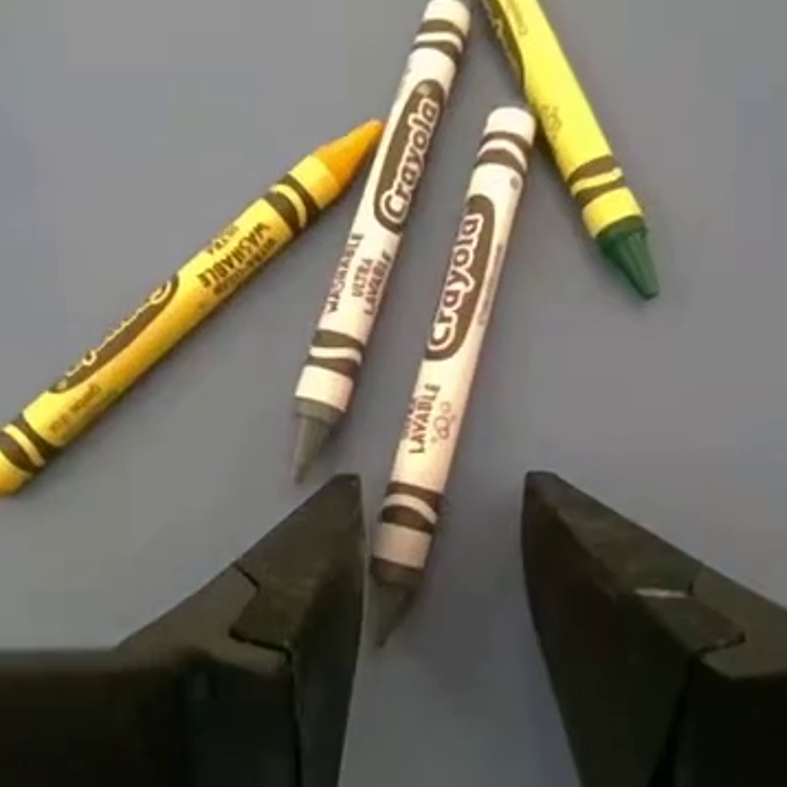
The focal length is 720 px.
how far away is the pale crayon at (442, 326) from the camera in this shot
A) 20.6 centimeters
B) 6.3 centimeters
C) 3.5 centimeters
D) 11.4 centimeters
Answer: D)
